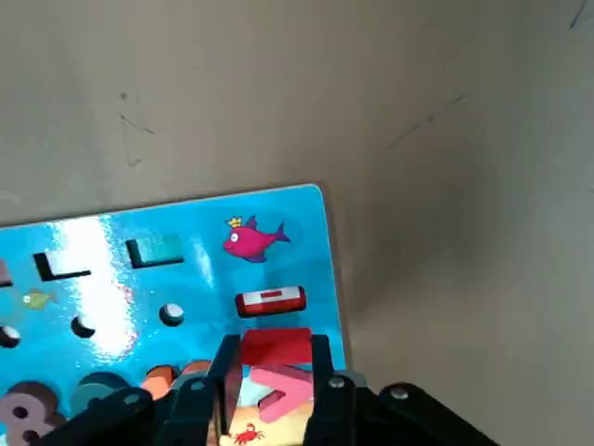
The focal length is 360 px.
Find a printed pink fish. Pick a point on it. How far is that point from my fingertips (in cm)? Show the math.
Where the fingertips would meet: pixel (278, 350), depth ~ 15.6 cm
Printed pink fish: pixel (252, 239), depth ~ 16.5 cm
Forward = object depth - fingertip depth = 16.5 - 15.6 = 0.9 cm
Right of the fingertips ~ -1.2 cm
Down from the fingertips ~ -4.8 cm
Total distance = sqrt(forward**2 + right**2 + down**2) = sqrt(0.9**2 + (-1.2)**2 + (-4.8)**2) = 5.0 cm
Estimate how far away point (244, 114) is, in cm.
15.6
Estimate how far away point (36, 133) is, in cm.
15.7
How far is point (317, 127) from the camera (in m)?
0.16
